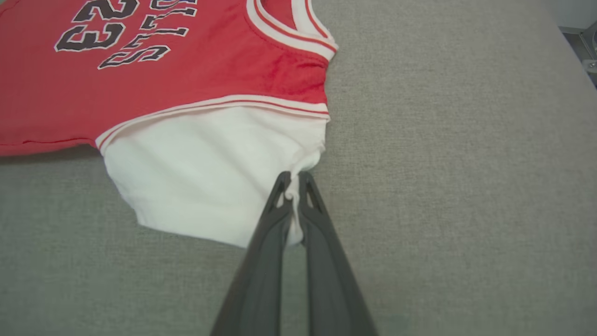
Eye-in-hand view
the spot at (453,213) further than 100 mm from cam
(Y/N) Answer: Y
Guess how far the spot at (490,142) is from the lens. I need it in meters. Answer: The camera is 0.181 m from the spot at (490,142).
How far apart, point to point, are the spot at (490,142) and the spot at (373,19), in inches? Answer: Approximately 6.2 in.
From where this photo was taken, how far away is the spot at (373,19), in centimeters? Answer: Approximately 22.7 cm.
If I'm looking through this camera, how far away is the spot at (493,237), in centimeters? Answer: About 16.1 cm from the camera.
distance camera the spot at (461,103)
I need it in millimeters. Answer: I'd estimate 192 mm.
